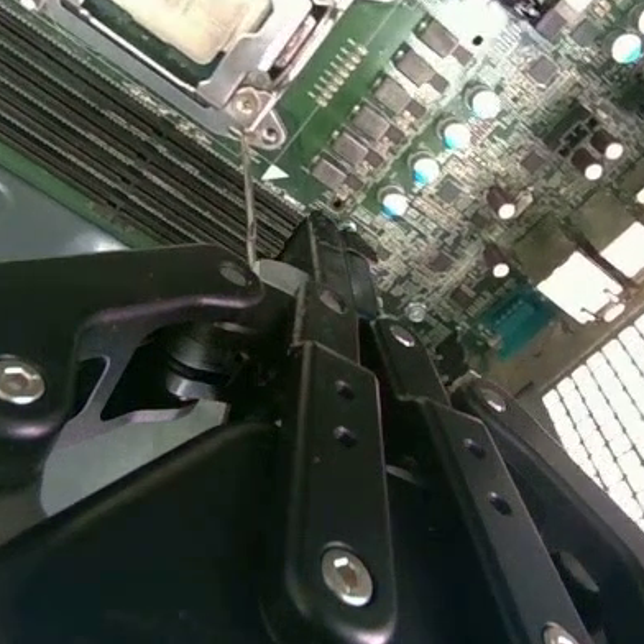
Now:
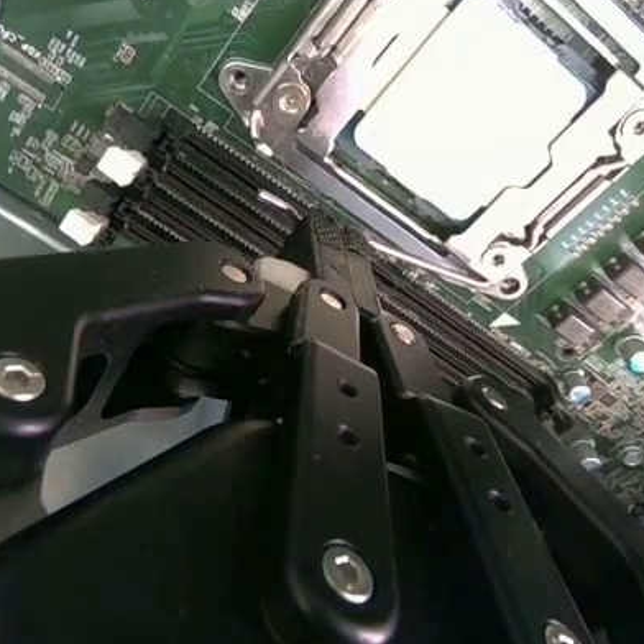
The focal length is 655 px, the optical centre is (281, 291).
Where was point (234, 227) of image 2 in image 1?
[19, 83]
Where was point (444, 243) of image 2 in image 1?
[197, 90]
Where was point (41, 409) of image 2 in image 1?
on the gripper
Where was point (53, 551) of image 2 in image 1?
on the gripper
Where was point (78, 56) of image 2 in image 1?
out of view
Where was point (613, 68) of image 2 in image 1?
out of view
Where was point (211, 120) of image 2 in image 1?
out of view
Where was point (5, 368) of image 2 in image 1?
on the gripper
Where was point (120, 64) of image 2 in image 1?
out of view
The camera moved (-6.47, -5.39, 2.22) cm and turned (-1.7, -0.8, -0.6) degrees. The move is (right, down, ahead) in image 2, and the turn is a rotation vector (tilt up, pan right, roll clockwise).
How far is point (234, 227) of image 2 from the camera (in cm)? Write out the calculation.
In image 1: (19, 83)
Lens distortion: small
Without the rotation = (19, 83) rotated by (1.7, 0.8, 0.6) degrees = (29, 60)
Disparity in x = 29 - 234 = -205 px
Pixels from centre = 29 - 281 = -252 px
Depth = (focal length * move right - pixels from centre * move ahead) / disparity = (655 * (-6.47) - (-252) * 2.22) / (-205) = (-4237.85 - (-559.44)) / (-205) = -3678.41 / (-205) = 17.9 cm
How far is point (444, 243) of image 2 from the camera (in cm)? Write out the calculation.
In image 1: (197, 90)
Lens distortion: small
Without the rotation = (197, 90) rotated by (1.7, 0.8, 0.6) degrees = (208, 68)
Disparity in x = 208 - 444 = -236 px
Pixels from centre = 208 - 281 = -73 px
Depth = (focal length * move right - pixels from centre * move ahead) / disparity = (655 * (-6.47) - (-73) * 2.22) / (-236) = (-4237.85 - (-162.06)) / (-236) = -4075.79 / (-236) = 17.3 cm
